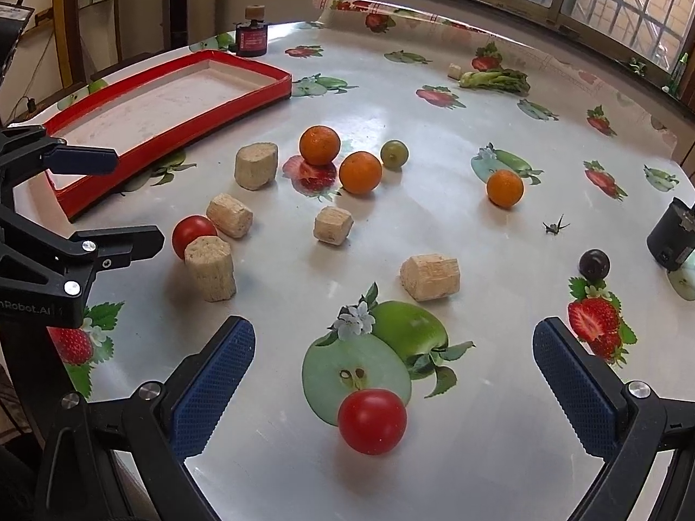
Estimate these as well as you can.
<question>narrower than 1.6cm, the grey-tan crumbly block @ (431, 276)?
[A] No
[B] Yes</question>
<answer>[A] No</answer>
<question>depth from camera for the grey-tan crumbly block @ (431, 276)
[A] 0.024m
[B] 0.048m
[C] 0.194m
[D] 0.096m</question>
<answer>[C] 0.194m</answer>
